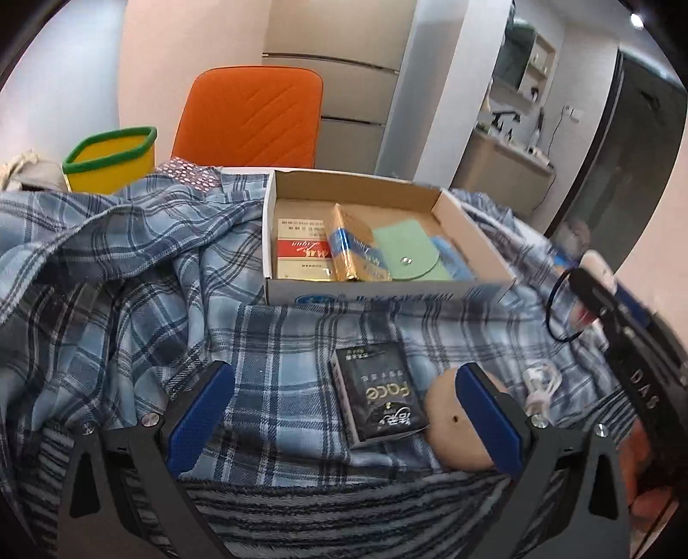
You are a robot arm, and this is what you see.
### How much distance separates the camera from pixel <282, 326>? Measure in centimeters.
Depth: 18 centimetres.

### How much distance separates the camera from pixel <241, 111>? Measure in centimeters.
Depth: 47 centimetres.

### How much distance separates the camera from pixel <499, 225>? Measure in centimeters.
Depth: 35 centimetres.

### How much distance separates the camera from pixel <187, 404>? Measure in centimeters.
Depth: 7 centimetres.

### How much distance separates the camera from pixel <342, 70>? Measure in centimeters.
Depth: 72 centimetres.

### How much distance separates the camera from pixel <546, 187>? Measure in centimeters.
Depth: 133 centimetres.

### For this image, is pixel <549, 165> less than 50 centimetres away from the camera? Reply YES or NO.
NO

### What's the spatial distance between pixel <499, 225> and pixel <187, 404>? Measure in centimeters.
That's roughly 43 centimetres.

